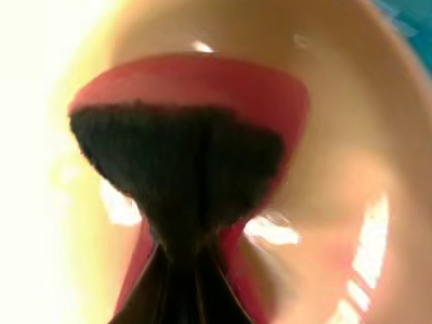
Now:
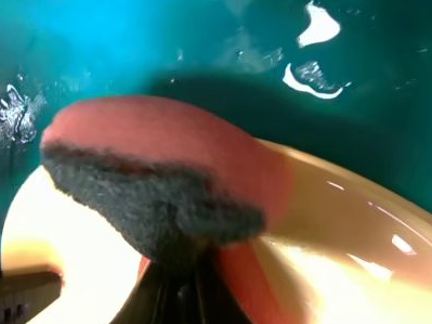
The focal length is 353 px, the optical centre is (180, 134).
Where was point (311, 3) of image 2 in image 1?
out of view
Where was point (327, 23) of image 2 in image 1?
out of view
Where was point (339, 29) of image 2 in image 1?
out of view
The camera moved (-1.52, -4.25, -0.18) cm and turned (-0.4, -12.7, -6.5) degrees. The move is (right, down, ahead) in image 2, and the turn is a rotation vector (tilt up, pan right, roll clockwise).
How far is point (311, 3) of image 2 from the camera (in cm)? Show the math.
Same point in image 1: out of view, so can't triangulate
Depth by eye: about 8.1 cm
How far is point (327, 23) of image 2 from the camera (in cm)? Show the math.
Same point in image 1: out of view, so can't triangulate
Depth by eye: about 8.0 cm
